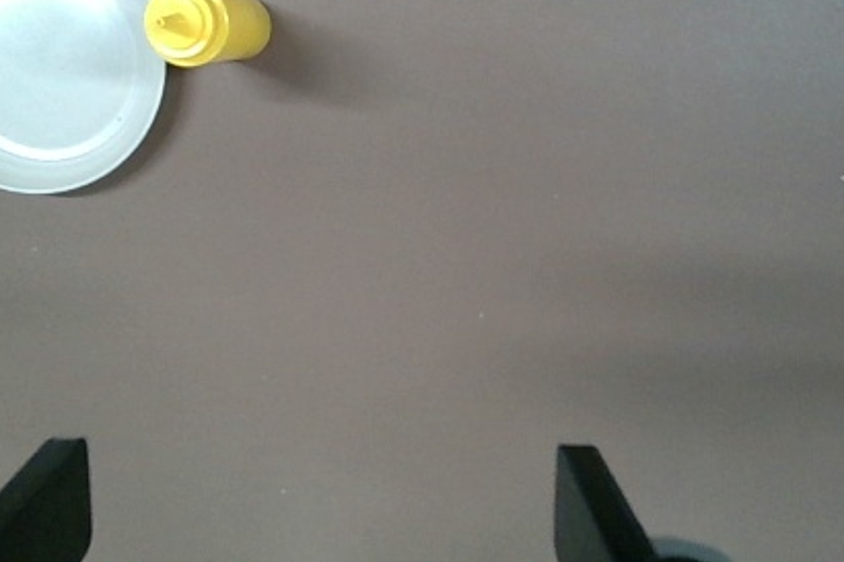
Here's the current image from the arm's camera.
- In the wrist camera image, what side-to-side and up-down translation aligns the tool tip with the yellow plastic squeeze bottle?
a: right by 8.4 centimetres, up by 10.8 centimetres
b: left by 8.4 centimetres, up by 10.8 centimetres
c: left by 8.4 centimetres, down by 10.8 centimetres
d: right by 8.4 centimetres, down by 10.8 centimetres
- b
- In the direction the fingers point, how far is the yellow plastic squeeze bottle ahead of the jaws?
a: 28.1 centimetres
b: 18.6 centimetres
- a
